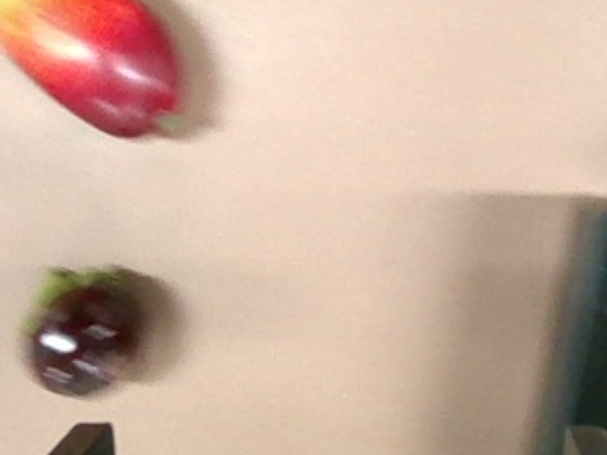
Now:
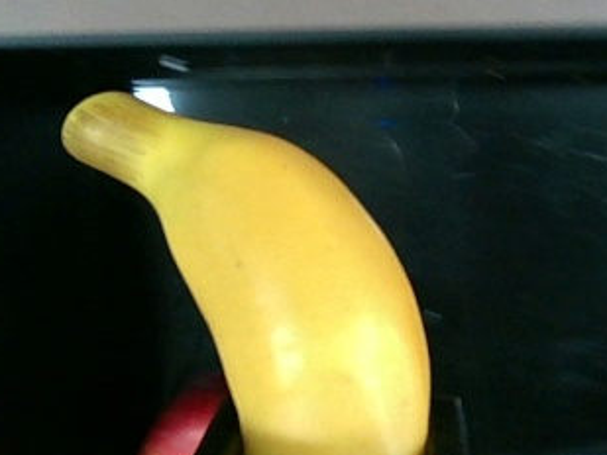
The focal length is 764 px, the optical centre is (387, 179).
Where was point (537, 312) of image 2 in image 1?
out of view
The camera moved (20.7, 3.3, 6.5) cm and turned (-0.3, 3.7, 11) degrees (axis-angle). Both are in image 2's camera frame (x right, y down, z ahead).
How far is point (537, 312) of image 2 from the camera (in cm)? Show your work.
Same point in image 1: out of view, so can't triangulate
Depth by eye ≈ 33.5 cm
